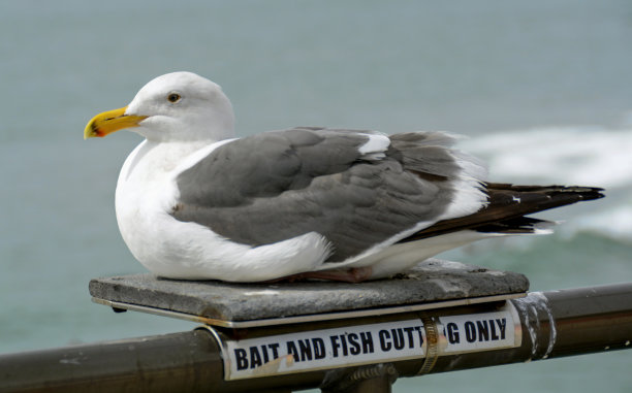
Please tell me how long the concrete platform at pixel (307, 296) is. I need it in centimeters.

40.9 centimeters.

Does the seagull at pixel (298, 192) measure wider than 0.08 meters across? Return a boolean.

True

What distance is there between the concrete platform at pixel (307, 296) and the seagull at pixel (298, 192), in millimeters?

139 millimeters.

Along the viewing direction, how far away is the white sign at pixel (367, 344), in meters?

1.380 meters.

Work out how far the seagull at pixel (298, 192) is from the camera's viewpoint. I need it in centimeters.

147.8 centimeters.

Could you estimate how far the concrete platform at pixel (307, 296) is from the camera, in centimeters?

137.7 centimeters.

